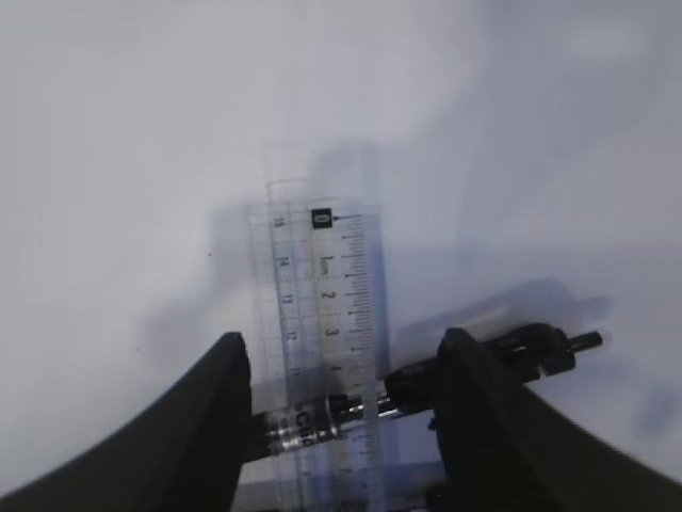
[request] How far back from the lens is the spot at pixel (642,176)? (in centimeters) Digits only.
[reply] 14.0
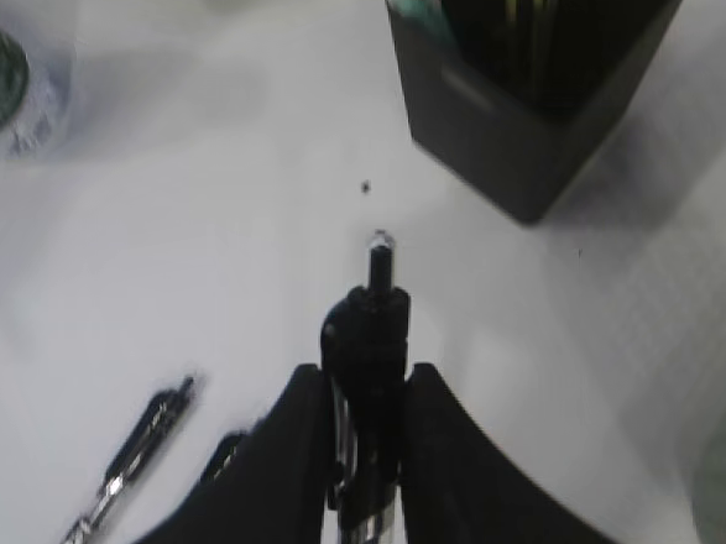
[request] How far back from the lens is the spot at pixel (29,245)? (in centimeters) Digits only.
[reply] 32.6
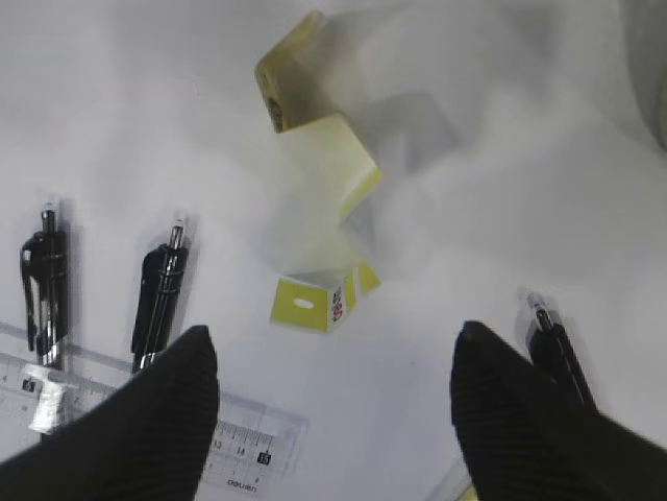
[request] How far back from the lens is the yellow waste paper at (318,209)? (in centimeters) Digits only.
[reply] 20.0
